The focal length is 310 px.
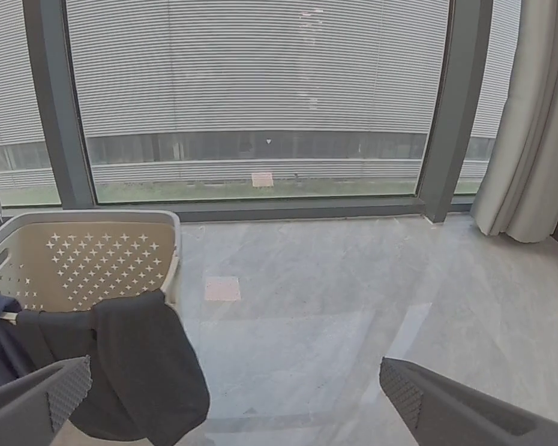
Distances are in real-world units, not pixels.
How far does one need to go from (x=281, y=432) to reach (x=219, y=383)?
170 mm

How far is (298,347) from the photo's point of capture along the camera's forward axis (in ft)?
2.46

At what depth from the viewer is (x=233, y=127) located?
44.19 inches

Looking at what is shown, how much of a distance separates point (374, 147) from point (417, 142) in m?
0.21

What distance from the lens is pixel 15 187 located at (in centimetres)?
104.1

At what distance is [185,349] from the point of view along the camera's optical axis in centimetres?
42.4

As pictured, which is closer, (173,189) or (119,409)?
(119,409)

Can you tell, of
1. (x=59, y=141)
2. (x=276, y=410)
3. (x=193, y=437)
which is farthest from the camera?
(x=59, y=141)

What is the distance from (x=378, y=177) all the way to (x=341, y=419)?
1015mm

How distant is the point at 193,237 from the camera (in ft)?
3.65

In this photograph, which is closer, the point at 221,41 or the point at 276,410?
the point at 276,410

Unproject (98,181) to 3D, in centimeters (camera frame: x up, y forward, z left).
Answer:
(16.3, 112.1, 72.7)

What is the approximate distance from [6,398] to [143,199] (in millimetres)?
1251

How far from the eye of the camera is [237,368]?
0.68 meters

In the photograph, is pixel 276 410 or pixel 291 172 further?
pixel 291 172

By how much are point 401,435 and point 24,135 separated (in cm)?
151.5

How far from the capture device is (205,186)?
4.021 ft

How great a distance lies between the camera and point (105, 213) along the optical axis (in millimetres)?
551

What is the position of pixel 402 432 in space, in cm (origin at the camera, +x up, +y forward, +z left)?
(-43.3, 57.4, -26.9)

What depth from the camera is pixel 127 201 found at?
1.19 metres

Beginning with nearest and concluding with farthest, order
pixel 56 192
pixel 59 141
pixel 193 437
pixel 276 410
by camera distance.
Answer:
1. pixel 193 437
2. pixel 276 410
3. pixel 59 141
4. pixel 56 192

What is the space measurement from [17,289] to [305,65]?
3.609 ft

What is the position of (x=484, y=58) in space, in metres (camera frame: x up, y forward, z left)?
(0.582, 0.971, -0.775)
